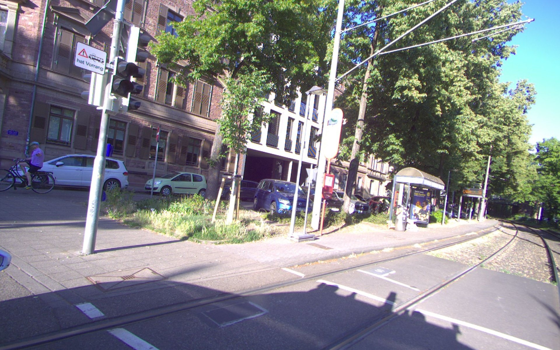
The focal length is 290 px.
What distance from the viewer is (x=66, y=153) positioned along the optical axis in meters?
12.7

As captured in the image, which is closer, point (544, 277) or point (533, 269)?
point (544, 277)

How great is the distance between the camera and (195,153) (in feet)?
83.7

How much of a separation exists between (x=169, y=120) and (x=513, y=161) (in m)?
46.1

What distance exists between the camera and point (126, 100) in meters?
4.70

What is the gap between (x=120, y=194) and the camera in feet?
27.3

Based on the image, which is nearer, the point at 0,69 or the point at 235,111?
the point at 235,111

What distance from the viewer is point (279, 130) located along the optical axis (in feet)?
91.4

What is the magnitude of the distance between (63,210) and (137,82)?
486 centimetres

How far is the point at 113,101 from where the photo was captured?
4473 mm

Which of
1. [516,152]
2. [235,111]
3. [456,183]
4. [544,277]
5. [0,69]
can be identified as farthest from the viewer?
[516,152]

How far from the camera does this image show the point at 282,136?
28110 millimetres

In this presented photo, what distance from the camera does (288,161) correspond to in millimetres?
33031

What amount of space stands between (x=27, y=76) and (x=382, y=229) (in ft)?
60.9

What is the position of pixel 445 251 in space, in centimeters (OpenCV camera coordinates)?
(616, 249, 1079)

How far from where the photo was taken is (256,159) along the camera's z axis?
33.0 meters

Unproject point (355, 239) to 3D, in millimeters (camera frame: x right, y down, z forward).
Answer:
(2341, 1718, 9103)

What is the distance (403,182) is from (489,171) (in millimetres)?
38822

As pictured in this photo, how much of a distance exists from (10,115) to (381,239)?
710 inches

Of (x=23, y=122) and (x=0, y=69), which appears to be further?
(x=23, y=122)

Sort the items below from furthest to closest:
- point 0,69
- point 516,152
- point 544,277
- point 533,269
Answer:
1. point 516,152
2. point 0,69
3. point 533,269
4. point 544,277

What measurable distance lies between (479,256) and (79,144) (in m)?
20.0

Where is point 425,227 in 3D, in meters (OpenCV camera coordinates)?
(8.84, 2.65, 17.66)
